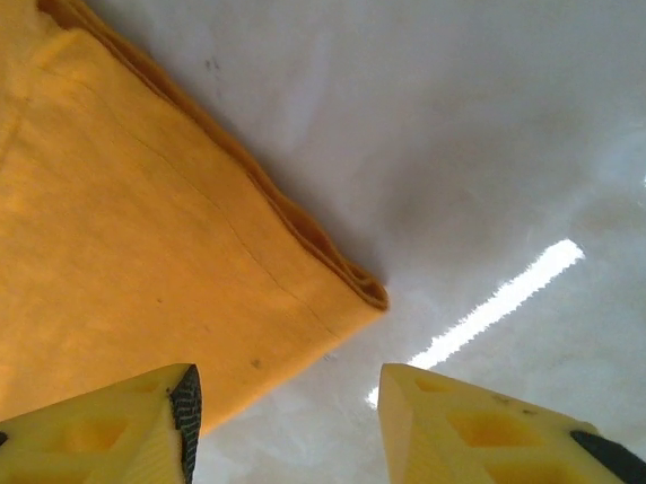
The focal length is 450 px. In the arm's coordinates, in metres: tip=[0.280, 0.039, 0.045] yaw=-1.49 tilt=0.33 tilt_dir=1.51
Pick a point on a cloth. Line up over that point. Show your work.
Cloth: pixel (108, 236)
Where the gripper would land: (327, 299)
Offset right in the image ≈ -0.072 m
Offset up in the image ≈ 0.009 m
Image right, in the arm's axes = (cos(yaw), sin(yaw)) = (cos(-1.49), sin(-1.49)) = (0.081, -0.997)
Image up, in the arm's axes = (-sin(yaw), cos(yaw)) = (0.997, 0.081)
Move = offset right * image right + offset up * image up = -0.072 * (0.081, -0.997) + 0.009 * (0.997, 0.081) = (0.003, 0.073) m
New position = tip + move = (0.280, 0.039) + (0.003, 0.073) = (0.283, 0.112) m
Distance to move = sqrt(0.003^2 + 0.073^2) = 0.073 m
Lined up already (within 0.02 m)? 0.073 >= 0.02, so no
